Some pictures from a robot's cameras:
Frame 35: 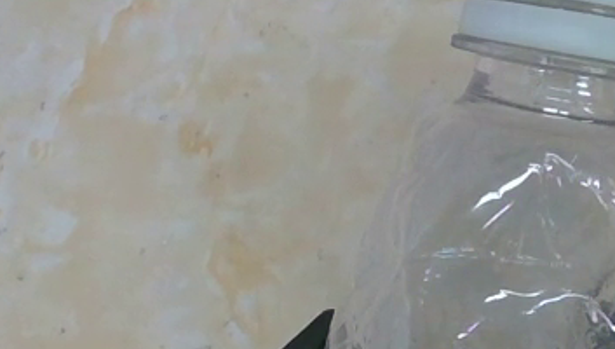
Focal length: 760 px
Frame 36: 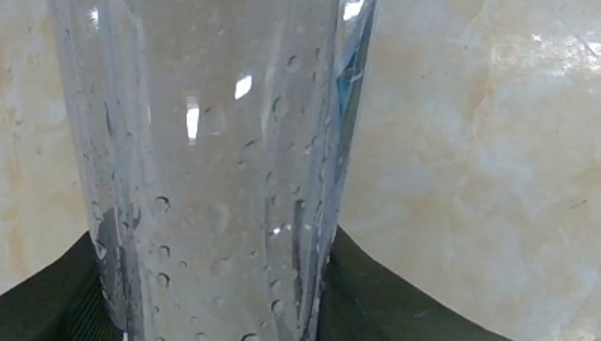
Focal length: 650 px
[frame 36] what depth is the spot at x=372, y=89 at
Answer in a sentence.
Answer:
Looking through the camera, the spot at x=372, y=89 is about 9.8 inches away.
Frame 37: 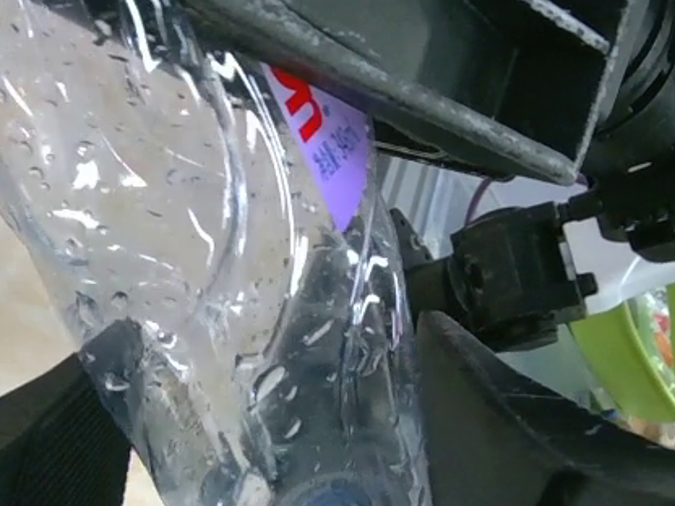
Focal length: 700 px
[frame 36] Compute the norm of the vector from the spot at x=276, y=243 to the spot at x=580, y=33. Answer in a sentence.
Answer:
The segment joining the spot at x=276, y=243 and the spot at x=580, y=33 has a length of 7.1 inches.
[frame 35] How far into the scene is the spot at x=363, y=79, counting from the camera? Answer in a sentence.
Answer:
The spot at x=363, y=79 is at a depth of 10.3 inches.
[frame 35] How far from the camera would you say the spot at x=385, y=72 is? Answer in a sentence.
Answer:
The camera depth at the spot at x=385, y=72 is 10.2 inches.
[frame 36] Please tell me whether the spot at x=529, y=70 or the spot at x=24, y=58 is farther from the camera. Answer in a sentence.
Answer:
From the camera's viewpoint, the farther of the spot at x=529, y=70 and the spot at x=24, y=58 is the spot at x=24, y=58.
